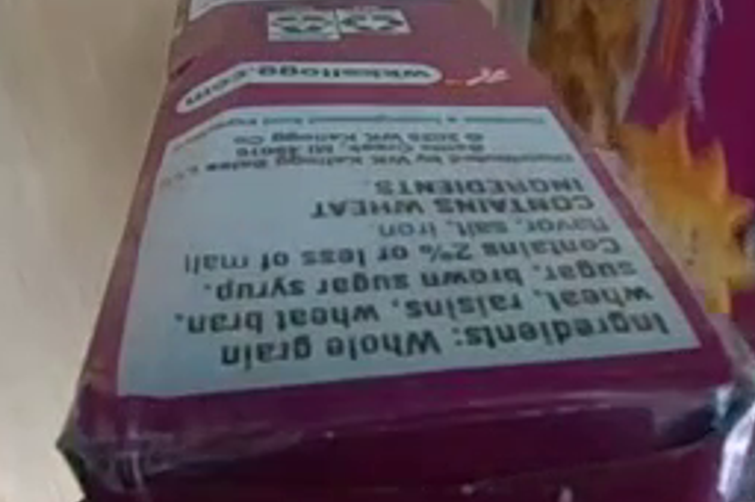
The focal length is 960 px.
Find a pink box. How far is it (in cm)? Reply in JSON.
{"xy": [420, 397], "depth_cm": 5.6}
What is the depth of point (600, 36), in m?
0.18
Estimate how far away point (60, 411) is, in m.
0.20
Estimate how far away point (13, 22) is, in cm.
16.0
